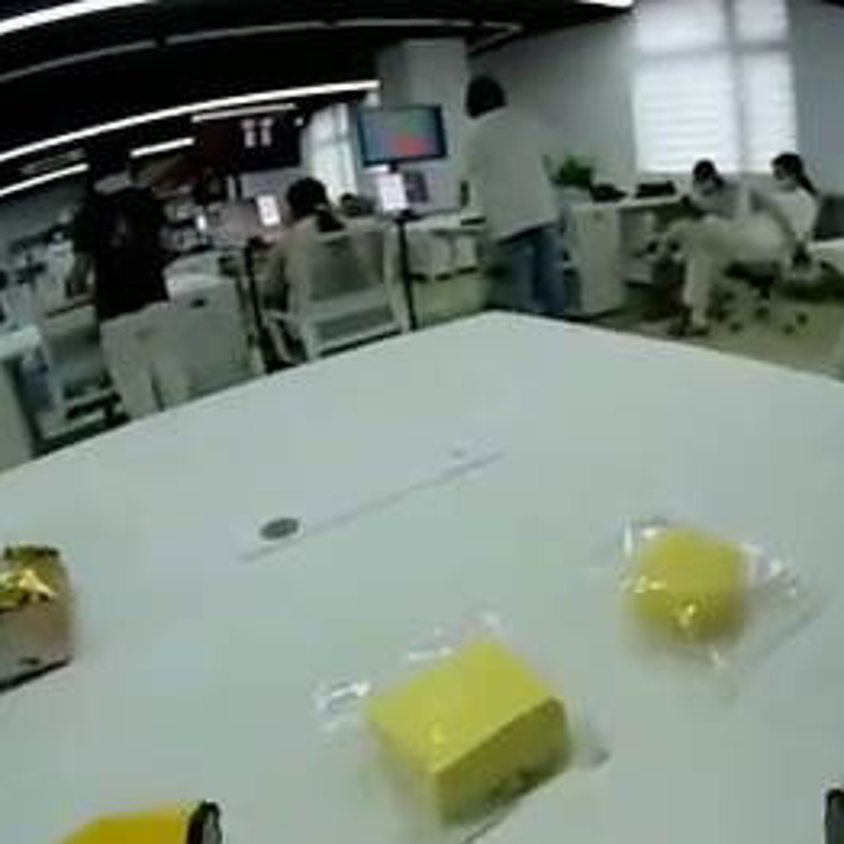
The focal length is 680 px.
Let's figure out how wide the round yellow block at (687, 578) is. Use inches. roughly 3.0 in
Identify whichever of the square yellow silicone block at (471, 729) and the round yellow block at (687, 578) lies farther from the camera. The round yellow block, it's more distant.
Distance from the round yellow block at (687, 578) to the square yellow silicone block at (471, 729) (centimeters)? Looks like 18.1 cm.
